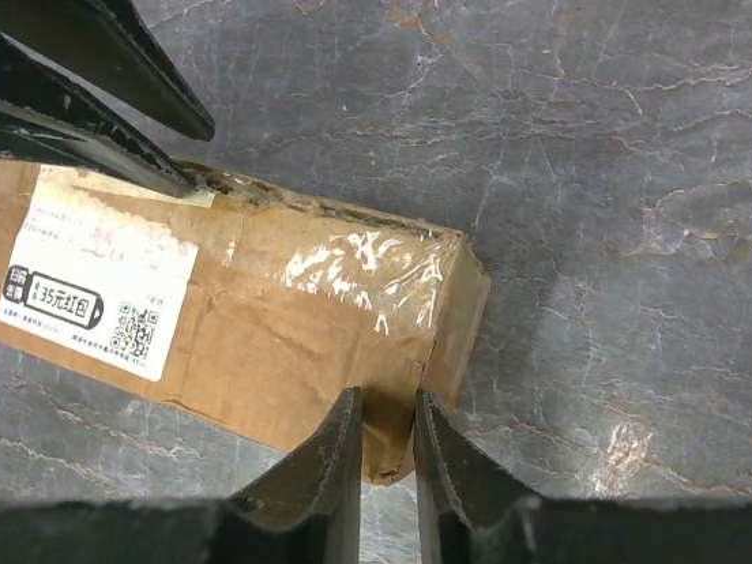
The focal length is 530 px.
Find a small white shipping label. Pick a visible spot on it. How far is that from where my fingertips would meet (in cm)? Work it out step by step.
Where the fingertips would meet: pixel (391, 402), depth ≈ 14.9 cm
Small white shipping label: pixel (98, 275), depth ≈ 17.7 cm
Ahead = object depth − fingertip depth = 17.7 − 14.9 = 2.8 cm
Right of the fingertips ≈ -9.9 cm
Down from the fingertips ≈ -3.8 cm
Straight-line distance = √(ahead² + right² + down²) = √(2.8² + (-9.9)² + (-3.8)²) = 11.0 cm
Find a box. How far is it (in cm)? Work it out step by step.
Location: (241, 300)
Edges: (179, 407), (239, 176)
Apparent size = √((239 − 179)² + (407 − 176)²) = 239 px
Actual size ≈ 7.5 cm
Depth = focal length × actual size / apparent size = 530 × 7.5 / 239 = 16.6 cm
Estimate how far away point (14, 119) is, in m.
0.123
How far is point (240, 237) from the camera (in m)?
0.164
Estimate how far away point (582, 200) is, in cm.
20.5
